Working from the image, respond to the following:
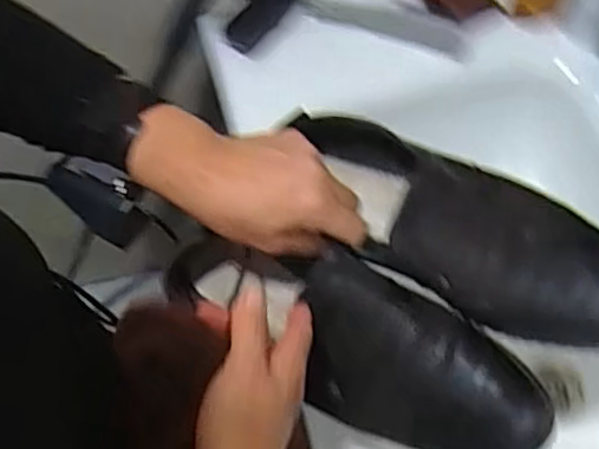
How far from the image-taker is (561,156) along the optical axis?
772 mm

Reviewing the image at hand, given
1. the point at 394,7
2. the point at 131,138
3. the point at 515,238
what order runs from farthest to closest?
1. the point at 394,7
2. the point at 515,238
3. the point at 131,138

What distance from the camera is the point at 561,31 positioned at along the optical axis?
2.497 ft

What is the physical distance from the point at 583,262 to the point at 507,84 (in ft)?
1.165

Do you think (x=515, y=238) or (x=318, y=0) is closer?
(x=515, y=238)

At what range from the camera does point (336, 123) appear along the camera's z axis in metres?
0.503

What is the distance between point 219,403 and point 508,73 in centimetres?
54.2

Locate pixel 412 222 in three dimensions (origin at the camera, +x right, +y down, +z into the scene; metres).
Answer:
(0.071, -0.001, 0.441)

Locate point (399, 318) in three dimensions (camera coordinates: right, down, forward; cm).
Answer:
(6.6, 6.2, 46.0)

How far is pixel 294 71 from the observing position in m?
0.782

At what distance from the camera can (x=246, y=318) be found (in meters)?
0.380

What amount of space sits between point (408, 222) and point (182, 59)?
0.467 m

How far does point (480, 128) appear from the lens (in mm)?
785

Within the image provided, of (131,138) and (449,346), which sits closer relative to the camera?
(131,138)

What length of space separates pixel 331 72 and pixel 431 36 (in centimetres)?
11.7

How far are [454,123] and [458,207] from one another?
0.347 m

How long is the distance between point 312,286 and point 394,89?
388 millimetres

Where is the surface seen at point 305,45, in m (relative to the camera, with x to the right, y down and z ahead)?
(0.007, -0.199, 0.783)

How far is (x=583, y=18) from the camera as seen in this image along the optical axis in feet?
2.424

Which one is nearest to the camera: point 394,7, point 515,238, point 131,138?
point 131,138

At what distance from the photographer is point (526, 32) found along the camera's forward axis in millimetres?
766

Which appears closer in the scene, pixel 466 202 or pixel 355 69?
pixel 466 202

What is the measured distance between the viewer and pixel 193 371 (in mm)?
368
